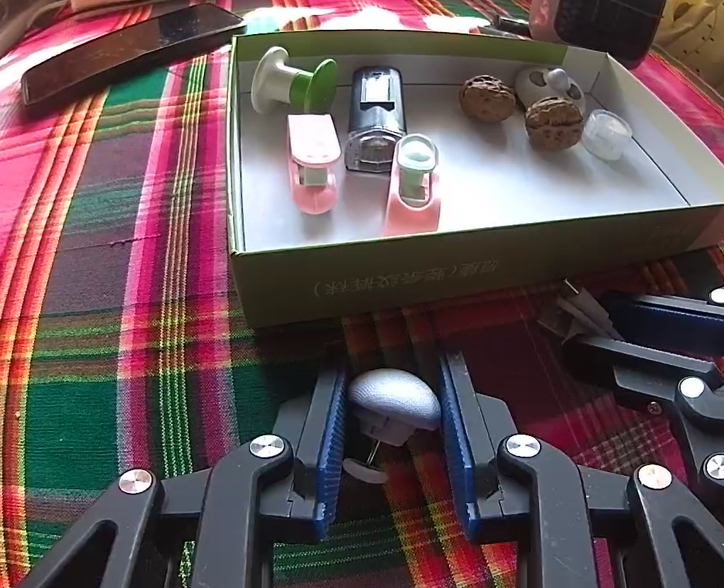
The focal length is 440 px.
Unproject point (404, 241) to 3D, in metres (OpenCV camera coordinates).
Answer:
(0.011, -0.014, 0.113)

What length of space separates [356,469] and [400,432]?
0.018 meters

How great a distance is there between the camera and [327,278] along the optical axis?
0.119 metres

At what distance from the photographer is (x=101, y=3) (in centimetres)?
28.4

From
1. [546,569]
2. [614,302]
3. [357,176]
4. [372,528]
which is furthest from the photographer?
[357,176]

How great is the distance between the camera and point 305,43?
193 mm

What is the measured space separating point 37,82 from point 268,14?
180 mm

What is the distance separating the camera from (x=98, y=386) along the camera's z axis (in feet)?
0.391

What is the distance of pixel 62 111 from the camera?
195 mm

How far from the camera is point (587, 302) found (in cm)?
13.5

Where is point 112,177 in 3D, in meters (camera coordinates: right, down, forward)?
(-0.114, -0.049, 0.170)

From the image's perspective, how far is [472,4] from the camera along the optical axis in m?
0.354

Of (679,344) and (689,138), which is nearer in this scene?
(679,344)

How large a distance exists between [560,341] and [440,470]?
64 millimetres

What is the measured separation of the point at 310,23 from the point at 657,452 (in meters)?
0.324

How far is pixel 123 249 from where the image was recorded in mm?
149

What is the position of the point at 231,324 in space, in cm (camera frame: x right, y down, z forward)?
(-4.2, 1.0, 13.7)

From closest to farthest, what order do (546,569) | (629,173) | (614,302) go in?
(546,569), (614,302), (629,173)

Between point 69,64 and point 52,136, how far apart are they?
74 mm

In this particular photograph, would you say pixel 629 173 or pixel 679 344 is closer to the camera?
pixel 679 344

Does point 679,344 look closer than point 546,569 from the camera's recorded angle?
No

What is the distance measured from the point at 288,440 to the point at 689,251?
0.674 ft

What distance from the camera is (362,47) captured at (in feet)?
0.661
